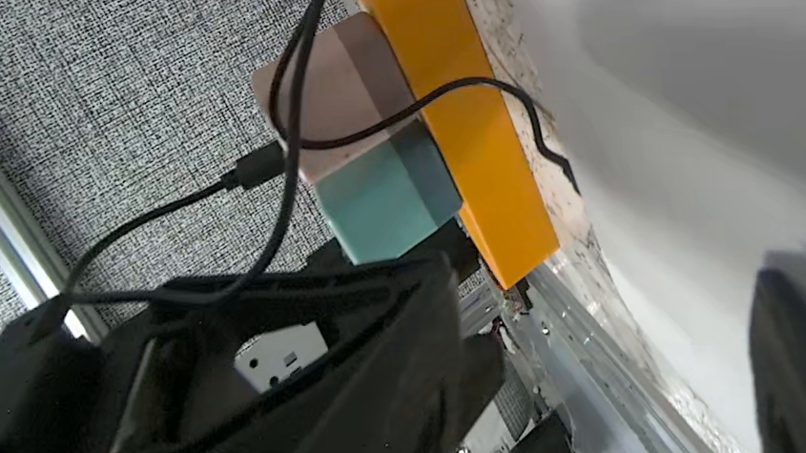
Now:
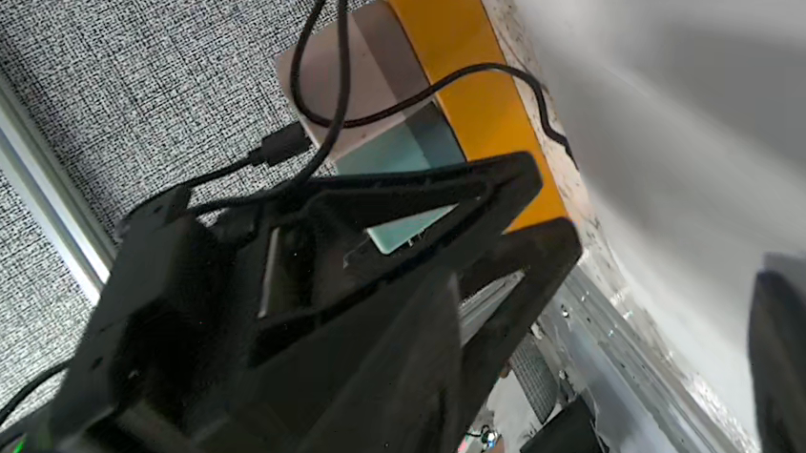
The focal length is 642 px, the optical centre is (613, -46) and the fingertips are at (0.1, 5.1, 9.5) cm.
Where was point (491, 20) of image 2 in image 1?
[481, 34]
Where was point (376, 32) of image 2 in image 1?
[359, 47]
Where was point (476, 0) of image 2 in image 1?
[465, 13]
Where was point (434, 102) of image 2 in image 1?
[419, 119]
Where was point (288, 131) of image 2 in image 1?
[264, 152]
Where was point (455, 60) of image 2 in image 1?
[442, 75]
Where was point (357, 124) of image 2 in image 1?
[337, 144]
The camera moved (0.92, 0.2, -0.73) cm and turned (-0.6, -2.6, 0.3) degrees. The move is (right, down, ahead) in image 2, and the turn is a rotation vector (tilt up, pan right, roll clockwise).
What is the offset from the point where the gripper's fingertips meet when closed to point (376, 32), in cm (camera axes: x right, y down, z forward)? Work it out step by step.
Same point in image 1: (359, 47)
Lens distortion: small
Without the rotation = (359, 47) rotated by (0.6, 2.6, -0.3) degrees = (393, 40)
Parallax in x = 393 − 376 = 17 px
Pixels from centre = 393 − 613 = -220 px
Depth = (focal length × move right − pixels from centre × move ahead) / parallax = (642 × 0.92 − (-220) × (-0.73)) / 17 = (590.64 − 160.6) / 17 = 430.04 / 17 = 25.3 cm
Right of the camera ≈ -9.4 cm
Down from the camera ≈ 2.9 cm
From the fingertips = (right, down, depth) − fingertips = (-9.4, 2.9, 25.3) − (0.1, 5.1, 9.5) = (-9.5, -2.2, 15.8) cm
Would the fingertips close on that exact spot? no
